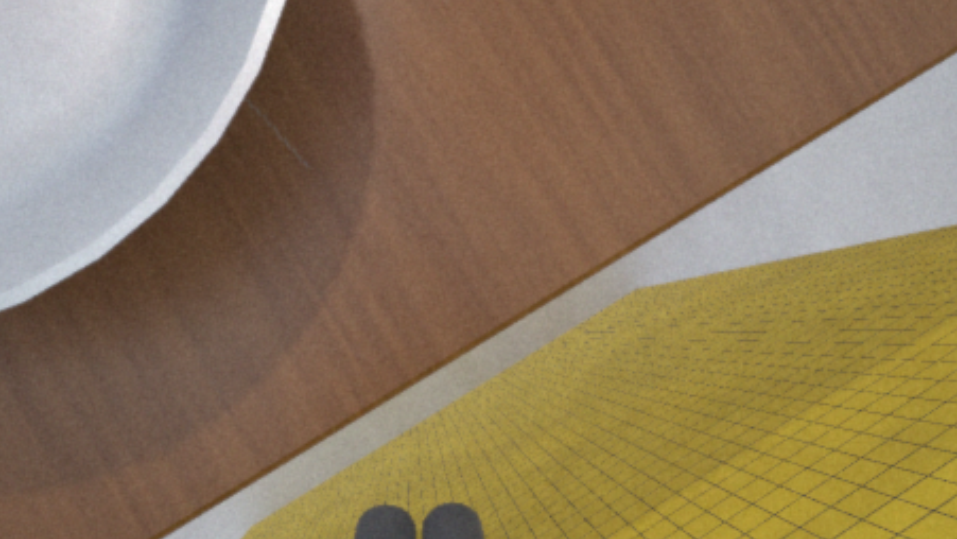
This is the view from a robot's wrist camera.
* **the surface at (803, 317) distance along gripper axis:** 265 mm
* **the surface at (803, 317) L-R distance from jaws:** Right by 272 mm
